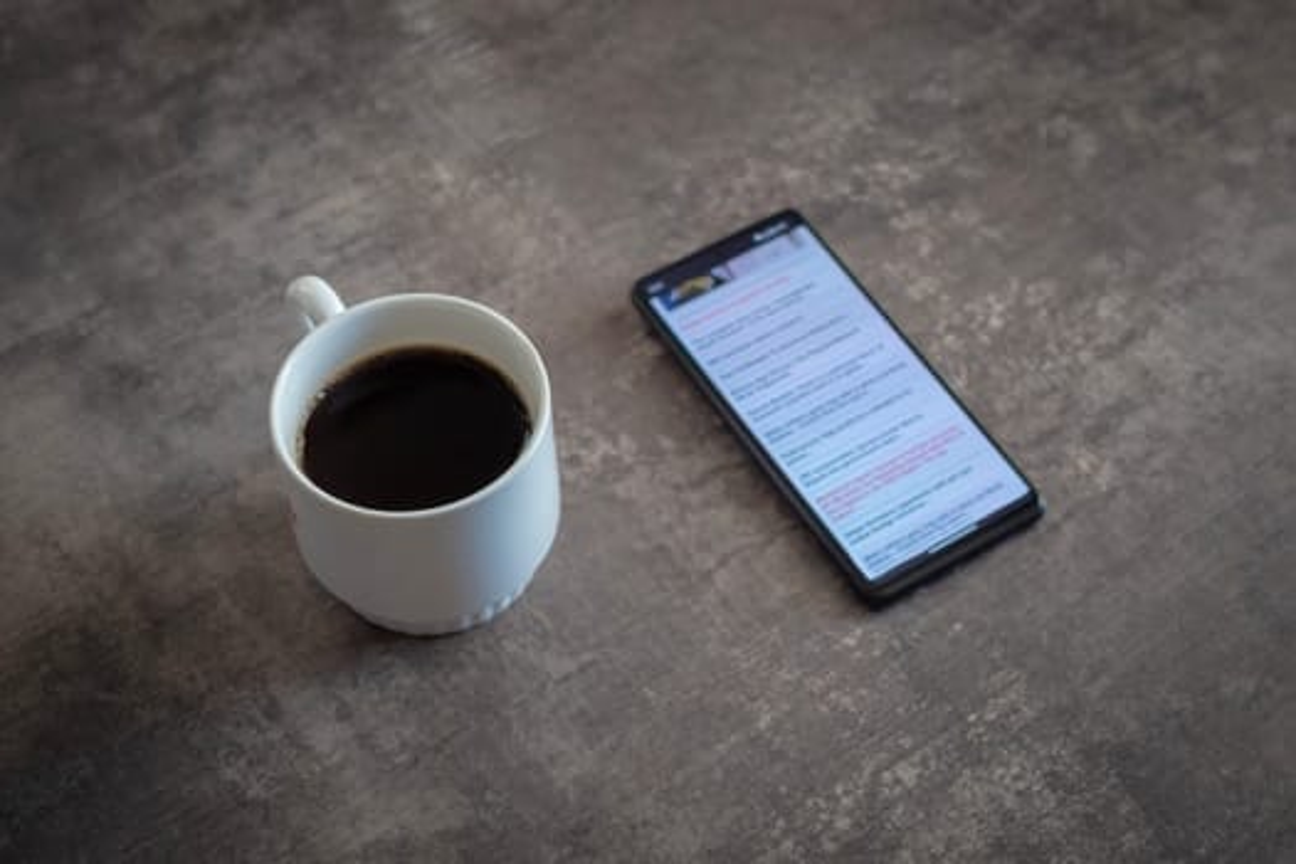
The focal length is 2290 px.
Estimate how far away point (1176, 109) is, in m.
0.806
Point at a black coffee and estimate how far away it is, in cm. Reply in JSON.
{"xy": [413, 430], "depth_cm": 65.3}
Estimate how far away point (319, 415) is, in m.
0.650
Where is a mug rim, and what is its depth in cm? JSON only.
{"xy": [376, 309], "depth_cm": 65.2}
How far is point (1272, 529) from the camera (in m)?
0.713
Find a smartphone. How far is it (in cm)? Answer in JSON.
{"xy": [835, 403], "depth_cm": 72.8}
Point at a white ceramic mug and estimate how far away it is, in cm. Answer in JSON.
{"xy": [435, 539], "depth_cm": 62.0}
